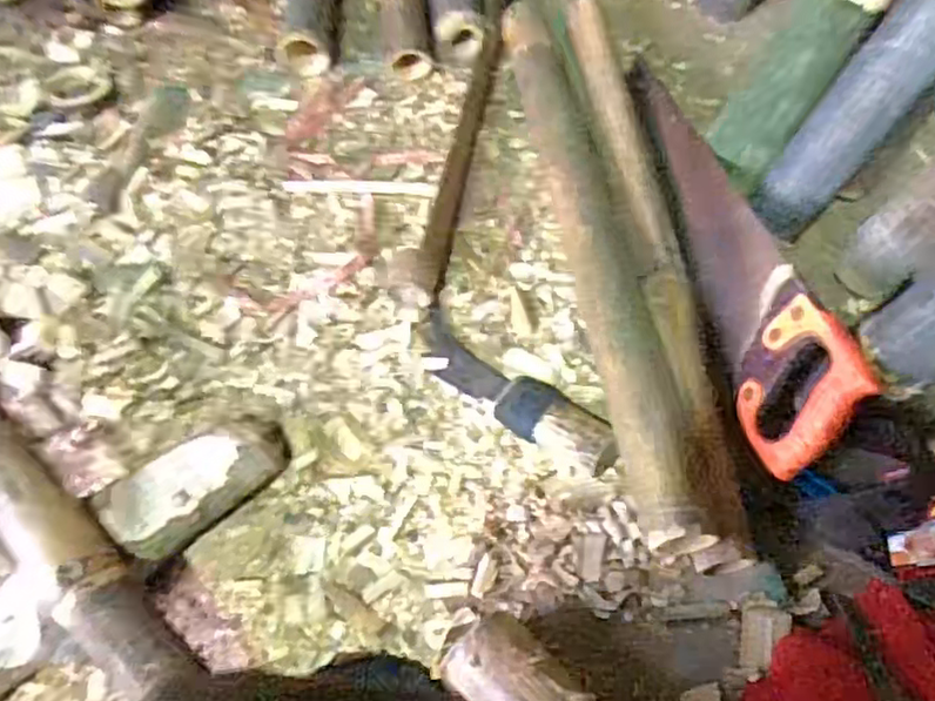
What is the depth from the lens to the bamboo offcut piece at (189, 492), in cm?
65.1
